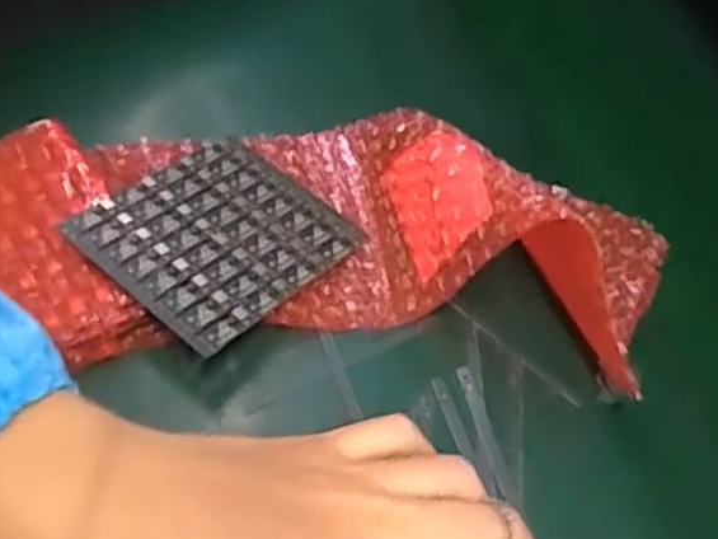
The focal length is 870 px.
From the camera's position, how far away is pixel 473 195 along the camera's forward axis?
0.37 m

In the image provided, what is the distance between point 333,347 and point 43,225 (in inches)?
5.54

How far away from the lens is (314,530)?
9.96 inches

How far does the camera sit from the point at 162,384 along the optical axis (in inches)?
14.65

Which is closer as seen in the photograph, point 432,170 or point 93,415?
point 93,415

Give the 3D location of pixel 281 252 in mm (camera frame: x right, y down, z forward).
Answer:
(-35, -8, 394)

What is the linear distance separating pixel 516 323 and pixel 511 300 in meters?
0.01

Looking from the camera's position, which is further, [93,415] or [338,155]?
[338,155]

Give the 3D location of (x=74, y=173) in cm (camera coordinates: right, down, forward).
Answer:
(-13.2, -4.5, 39.9)

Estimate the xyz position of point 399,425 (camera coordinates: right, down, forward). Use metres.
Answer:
(0.014, 0.055, 0.306)

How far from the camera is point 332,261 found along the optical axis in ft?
1.31

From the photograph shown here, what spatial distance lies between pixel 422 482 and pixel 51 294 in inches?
7.05

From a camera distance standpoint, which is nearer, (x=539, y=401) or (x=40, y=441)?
(x=40, y=441)

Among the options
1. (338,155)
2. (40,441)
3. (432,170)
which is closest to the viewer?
(40,441)

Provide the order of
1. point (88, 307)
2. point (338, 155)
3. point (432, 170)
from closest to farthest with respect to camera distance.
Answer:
point (88, 307) → point (432, 170) → point (338, 155)

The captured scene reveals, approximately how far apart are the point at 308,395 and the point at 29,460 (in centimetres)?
13.4

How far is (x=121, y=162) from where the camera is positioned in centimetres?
42.5

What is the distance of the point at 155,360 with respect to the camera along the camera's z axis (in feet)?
1.22

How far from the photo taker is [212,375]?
14.87 inches

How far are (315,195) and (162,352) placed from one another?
0.366ft

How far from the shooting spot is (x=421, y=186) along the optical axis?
39.8 cm

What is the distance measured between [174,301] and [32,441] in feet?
0.36

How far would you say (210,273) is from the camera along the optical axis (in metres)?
0.38
